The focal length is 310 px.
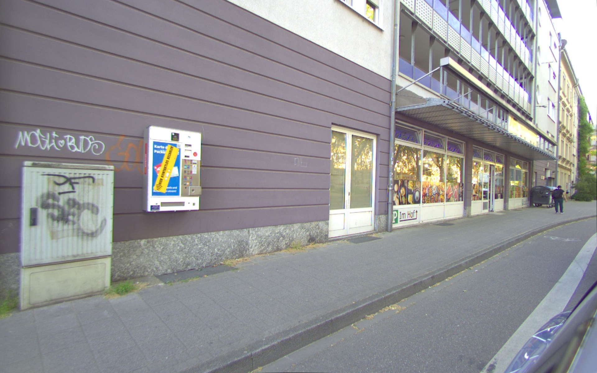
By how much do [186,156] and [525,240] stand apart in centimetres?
932

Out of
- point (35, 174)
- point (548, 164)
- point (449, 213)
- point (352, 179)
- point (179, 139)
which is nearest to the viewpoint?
point (35, 174)

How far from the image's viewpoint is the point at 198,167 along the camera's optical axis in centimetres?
413

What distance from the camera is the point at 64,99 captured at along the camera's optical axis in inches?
134

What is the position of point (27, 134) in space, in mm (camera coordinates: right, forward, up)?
(-2776, 3206, 489)

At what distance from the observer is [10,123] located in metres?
3.10

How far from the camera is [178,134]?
4019 mm

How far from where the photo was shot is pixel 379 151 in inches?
313

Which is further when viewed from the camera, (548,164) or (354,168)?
(548,164)

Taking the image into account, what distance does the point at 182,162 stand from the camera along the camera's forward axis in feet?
13.2

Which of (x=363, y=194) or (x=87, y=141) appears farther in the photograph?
(x=363, y=194)

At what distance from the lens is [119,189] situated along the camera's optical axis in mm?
3782

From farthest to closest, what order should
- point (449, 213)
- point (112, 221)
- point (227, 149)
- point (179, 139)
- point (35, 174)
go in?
point (449, 213), point (227, 149), point (179, 139), point (112, 221), point (35, 174)

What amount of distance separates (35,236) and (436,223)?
1002 centimetres

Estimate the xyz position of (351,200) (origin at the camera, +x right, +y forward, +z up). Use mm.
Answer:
(1366, 7359, -402)

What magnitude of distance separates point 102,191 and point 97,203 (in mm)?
133

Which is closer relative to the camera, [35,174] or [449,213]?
[35,174]

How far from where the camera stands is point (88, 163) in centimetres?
342

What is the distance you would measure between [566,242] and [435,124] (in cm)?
472

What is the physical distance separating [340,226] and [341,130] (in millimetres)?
2082

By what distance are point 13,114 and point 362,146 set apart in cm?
639

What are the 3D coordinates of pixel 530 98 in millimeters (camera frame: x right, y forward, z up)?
(15750, 20590, 5401)

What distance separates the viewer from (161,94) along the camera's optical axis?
13.5 feet
